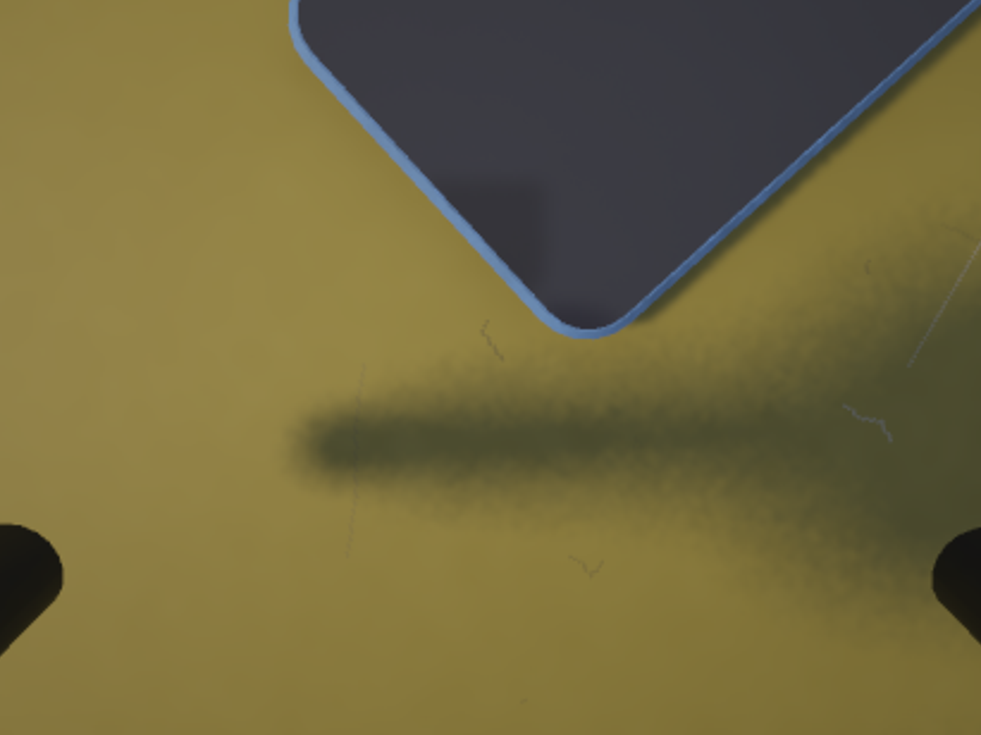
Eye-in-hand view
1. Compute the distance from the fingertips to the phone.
0.085 meters
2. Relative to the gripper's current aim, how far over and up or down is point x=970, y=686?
Right: 0.090 meters, then down: 0.047 meters
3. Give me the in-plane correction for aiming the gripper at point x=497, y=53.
Right: 0.000 meters, then up: 0.067 meters
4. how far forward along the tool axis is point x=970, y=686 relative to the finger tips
0.031 meters
